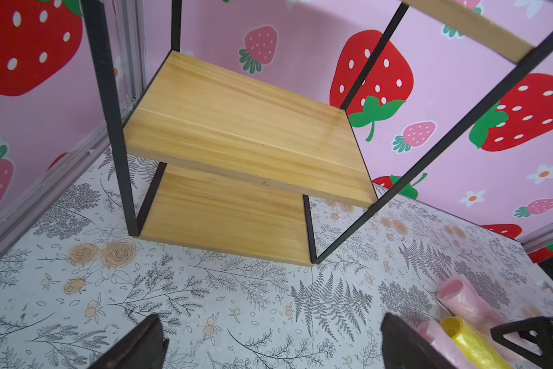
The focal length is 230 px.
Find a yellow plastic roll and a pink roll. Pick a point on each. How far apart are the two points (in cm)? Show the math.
Yellow plastic roll: at (468, 339), depth ≈ 36.5 cm
Pink roll: at (429, 328), depth ≈ 36.7 cm
Gap across the image ≈ 6.2 cm
Depth gap = 36.7 - 36.5 = 0.2 cm
Distance = √(gap across the image² + depth gap²) = √(6.2² + 0.2²) = 6.2 cm
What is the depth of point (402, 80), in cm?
46.7
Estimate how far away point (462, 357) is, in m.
0.357
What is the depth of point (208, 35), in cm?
41.9
